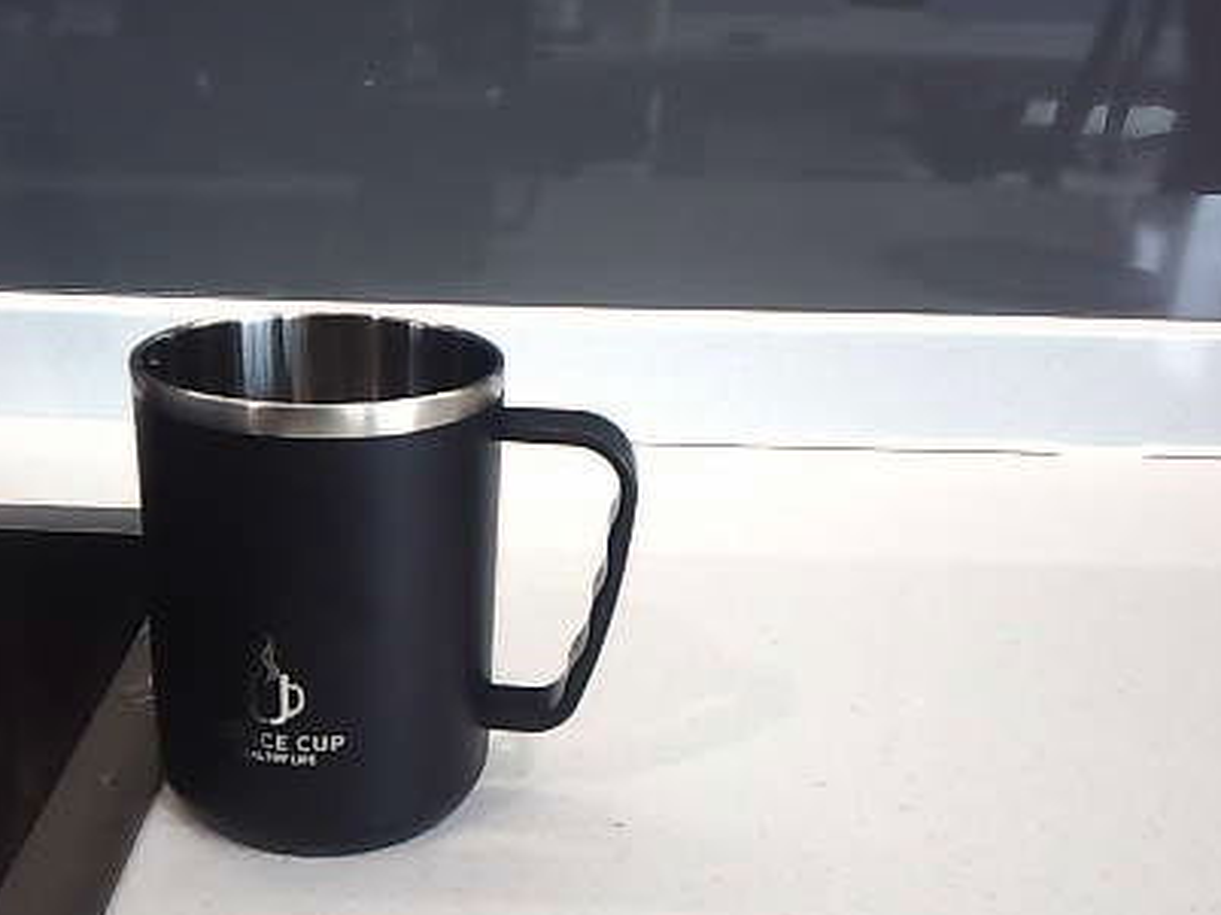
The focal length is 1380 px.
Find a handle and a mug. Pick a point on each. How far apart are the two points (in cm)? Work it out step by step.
Handle: at (523, 709), depth ≈ 33.7 cm
Mug: at (323, 445), depth ≈ 27.7 cm
Gap across the image ≈ 7.3 cm
Depth gap = 33.7 − 27.7 = 6.0 cm
Distance = √(gap across the image² + depth gap²) = √(7.3² + 6.0²) = 9.4 cm
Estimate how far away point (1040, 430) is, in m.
0.601
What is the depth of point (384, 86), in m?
0.571
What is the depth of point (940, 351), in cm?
58.8
